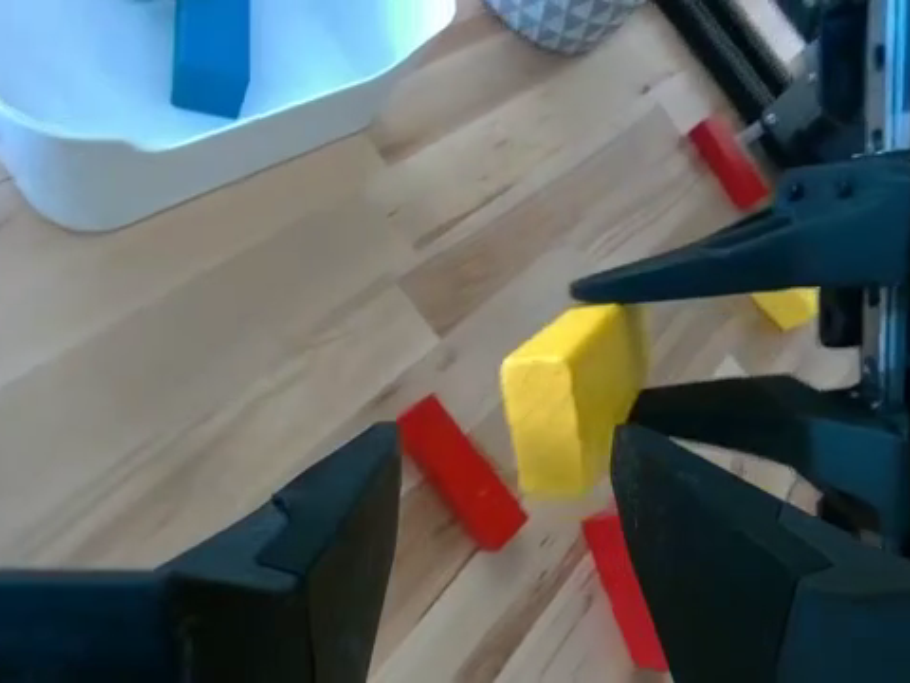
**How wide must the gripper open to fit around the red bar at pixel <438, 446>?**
roughly 2.7 centimeters

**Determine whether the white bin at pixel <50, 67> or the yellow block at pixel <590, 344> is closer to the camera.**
the yellow block

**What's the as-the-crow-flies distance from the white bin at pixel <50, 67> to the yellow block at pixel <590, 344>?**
roughly 27.3 centimeters

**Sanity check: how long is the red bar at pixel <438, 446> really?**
roughly 7.6 centimeters

